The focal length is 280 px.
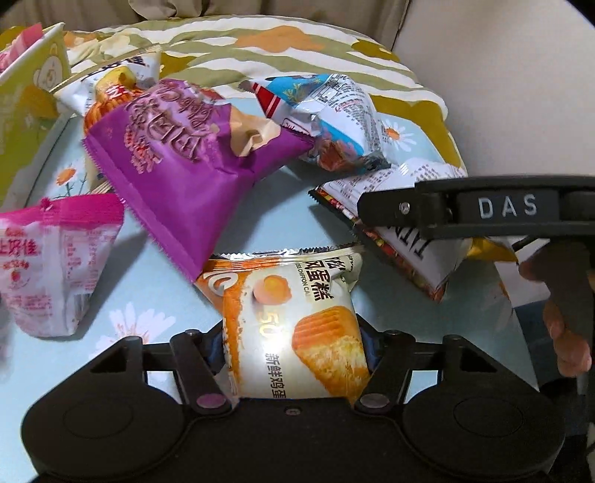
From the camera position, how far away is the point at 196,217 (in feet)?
0.443

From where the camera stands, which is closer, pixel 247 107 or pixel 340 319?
pixel 340 319

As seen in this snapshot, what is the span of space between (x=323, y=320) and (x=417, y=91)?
802mm

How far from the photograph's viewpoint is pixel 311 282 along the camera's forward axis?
113 millimetres

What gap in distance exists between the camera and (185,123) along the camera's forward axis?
131 millimetres

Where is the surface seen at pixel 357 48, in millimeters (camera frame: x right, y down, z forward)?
(208, -726, 757)

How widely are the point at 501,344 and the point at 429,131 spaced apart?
0.543 metres

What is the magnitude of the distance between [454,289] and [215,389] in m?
0.192

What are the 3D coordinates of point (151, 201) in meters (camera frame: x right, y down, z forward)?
(-0.081, -0.030, 0.136)

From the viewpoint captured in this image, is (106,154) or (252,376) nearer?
(252,376)

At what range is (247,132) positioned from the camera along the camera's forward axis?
0.481 ft

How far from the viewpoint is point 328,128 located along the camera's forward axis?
166 millimetres

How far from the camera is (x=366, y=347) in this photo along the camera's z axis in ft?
0.342

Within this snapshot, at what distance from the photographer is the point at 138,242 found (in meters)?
0.166

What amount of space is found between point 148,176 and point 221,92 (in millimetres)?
508

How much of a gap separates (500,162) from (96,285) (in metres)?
0.900

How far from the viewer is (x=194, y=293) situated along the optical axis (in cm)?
16.0

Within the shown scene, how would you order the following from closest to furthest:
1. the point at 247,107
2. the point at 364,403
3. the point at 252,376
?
the point at 364,403 → the point at 252,376 → the point at 247,107

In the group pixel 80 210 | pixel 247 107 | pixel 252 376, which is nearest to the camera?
pixel 252 376

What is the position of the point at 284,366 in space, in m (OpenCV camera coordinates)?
(-0.005, 0.041, 0.096)

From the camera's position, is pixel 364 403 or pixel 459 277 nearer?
pixel 364 403

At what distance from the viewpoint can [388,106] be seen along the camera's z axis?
580 mm

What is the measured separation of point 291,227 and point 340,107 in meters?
0.090
